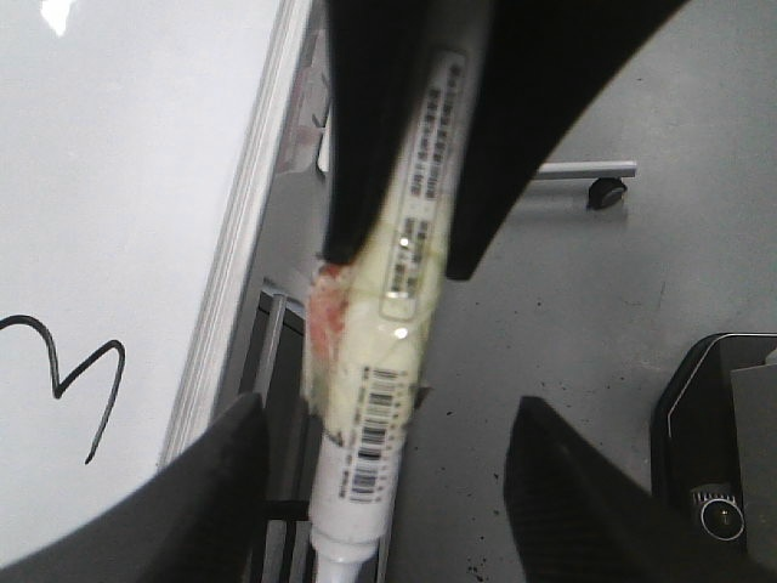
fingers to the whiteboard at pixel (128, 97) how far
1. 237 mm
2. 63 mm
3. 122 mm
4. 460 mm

1

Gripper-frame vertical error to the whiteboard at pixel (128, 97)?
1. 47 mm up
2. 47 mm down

1

